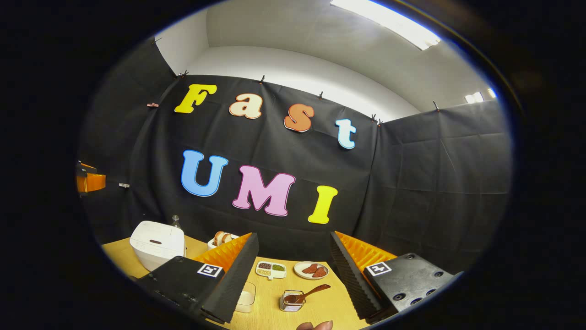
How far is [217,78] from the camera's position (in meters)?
0.869

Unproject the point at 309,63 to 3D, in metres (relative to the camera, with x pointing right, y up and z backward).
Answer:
(0.202, 1.491, -1.395)

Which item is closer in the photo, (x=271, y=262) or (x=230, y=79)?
(x=271, y=262)

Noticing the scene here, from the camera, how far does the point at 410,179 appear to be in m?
0.746

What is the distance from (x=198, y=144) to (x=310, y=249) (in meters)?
1.133

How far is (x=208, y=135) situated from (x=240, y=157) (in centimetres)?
28.6

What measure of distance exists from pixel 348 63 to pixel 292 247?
9.283ft

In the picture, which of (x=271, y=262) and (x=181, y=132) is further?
(x=181, y=132)

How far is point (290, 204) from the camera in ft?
3.032

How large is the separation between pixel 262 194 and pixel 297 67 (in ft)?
5.118

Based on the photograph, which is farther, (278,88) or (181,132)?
(278,88)

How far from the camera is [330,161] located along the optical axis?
1.041 m

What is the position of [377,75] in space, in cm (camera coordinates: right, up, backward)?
(141.8, 177.0, -170.0)

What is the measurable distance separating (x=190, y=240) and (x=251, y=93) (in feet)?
4.188

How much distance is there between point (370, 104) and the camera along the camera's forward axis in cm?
157.7

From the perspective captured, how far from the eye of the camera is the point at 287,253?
0.862m

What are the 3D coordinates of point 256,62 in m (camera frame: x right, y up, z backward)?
(-0.367, 1.187, -1.062)

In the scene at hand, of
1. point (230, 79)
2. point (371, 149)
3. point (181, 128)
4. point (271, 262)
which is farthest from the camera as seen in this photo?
point (371, 149)

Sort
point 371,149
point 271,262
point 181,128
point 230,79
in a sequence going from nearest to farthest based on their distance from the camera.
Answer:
point 271,262, point 181,128, point 230,79, point 371,149

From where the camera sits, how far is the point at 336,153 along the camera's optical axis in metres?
1.067

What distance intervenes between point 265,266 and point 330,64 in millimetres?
2565

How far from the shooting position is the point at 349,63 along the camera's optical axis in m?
1.662

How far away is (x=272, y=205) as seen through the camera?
0.896m
